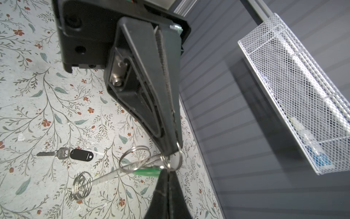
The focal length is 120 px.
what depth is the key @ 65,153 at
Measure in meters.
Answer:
0.278 m.
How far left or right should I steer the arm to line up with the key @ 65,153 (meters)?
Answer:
Left by 0.231 m.
